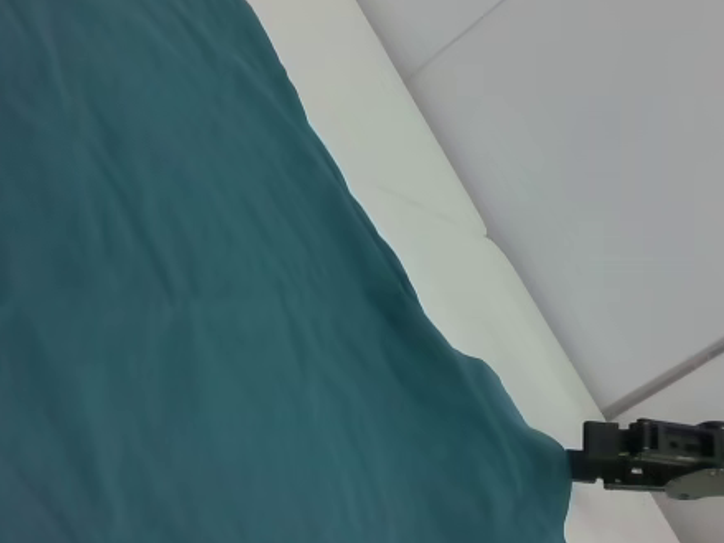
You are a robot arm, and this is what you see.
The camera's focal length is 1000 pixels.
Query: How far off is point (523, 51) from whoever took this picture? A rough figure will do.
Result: approx. 36 inches
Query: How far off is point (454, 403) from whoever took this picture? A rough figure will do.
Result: approx. 21 inches
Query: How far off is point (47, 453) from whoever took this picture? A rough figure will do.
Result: approx. 11 inches
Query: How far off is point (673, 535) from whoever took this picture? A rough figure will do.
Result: approx. 32 inches
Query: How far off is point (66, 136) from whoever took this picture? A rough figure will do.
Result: approx. 16 inches
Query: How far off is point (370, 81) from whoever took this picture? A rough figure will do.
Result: approx. 34 inches
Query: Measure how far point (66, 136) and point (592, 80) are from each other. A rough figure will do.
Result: approx. 23 inches
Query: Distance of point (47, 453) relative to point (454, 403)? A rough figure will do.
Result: approx. 11 inches
